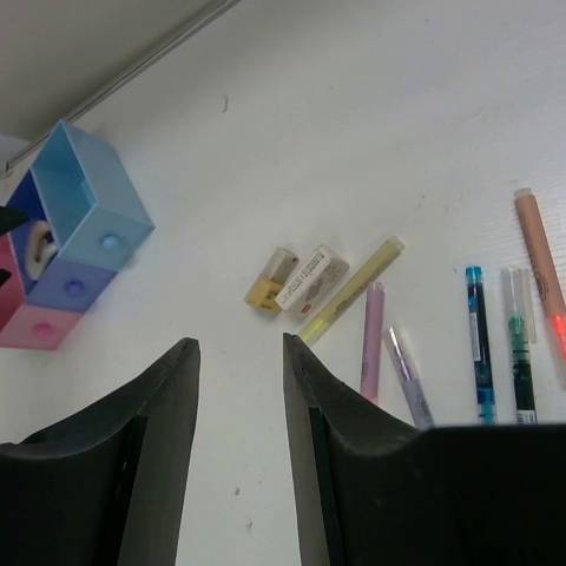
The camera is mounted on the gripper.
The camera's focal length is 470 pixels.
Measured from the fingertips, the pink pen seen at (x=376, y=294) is twenty centimetres away.
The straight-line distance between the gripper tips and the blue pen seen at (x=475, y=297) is twenty centimetres.
